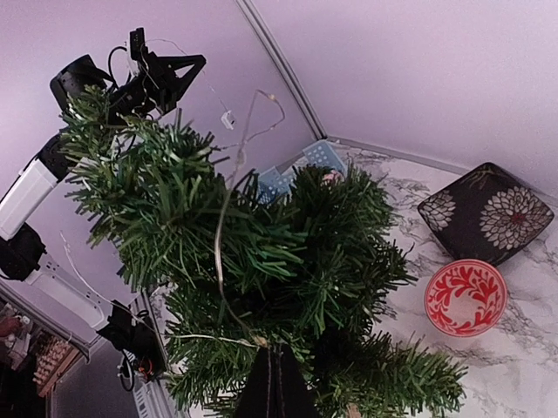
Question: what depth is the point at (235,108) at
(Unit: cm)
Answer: 81

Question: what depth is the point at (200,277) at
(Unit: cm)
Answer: 13

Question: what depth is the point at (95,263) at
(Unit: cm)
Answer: 74

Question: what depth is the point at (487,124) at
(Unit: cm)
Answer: 43

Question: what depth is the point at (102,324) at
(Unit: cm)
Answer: 54

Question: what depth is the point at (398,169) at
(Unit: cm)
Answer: 64

